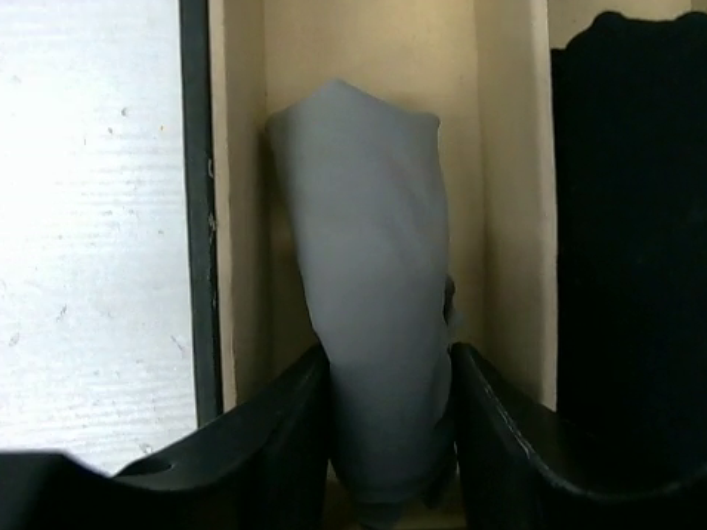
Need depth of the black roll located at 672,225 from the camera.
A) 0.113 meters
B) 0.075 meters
A
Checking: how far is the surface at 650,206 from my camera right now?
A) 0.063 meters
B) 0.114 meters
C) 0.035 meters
B
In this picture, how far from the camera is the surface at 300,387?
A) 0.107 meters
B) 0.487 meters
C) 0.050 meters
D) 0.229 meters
A
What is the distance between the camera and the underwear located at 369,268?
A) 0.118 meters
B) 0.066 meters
A
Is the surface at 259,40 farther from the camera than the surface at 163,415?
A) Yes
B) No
B
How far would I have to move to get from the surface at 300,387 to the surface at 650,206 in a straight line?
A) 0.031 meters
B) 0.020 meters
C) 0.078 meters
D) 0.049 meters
C
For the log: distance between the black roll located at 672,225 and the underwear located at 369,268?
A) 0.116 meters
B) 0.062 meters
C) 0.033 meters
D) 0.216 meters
B
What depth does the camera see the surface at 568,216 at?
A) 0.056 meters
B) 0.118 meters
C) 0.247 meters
B
